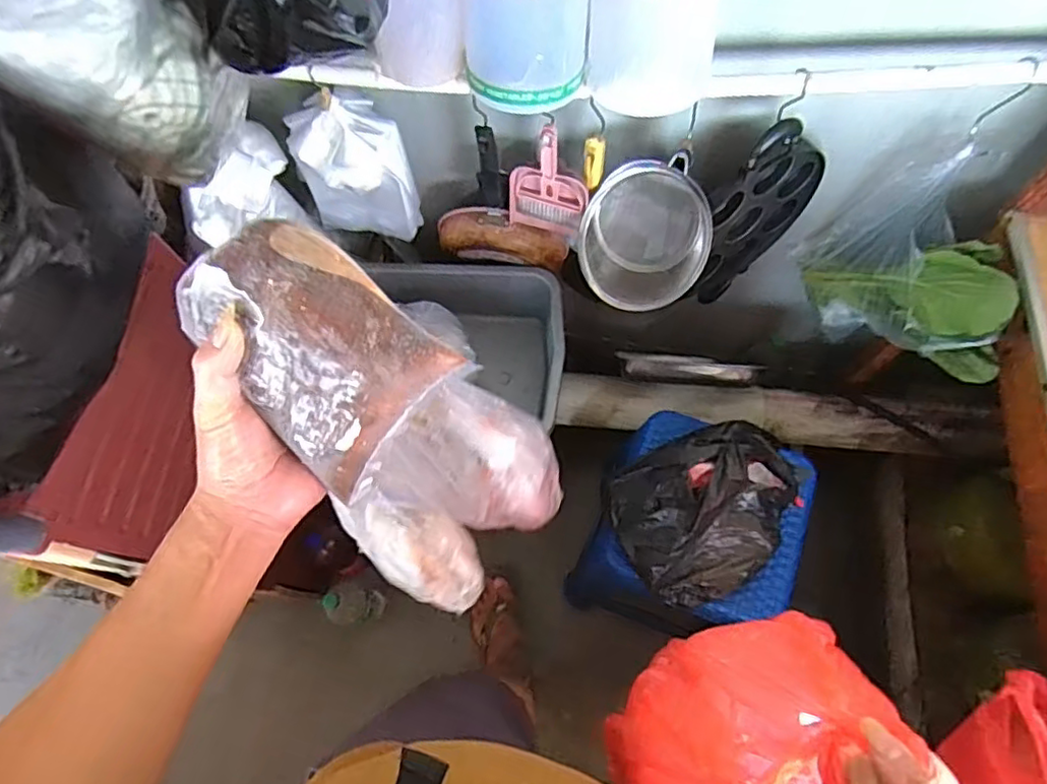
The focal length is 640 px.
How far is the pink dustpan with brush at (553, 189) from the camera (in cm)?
95.1
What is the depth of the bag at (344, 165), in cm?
94.3
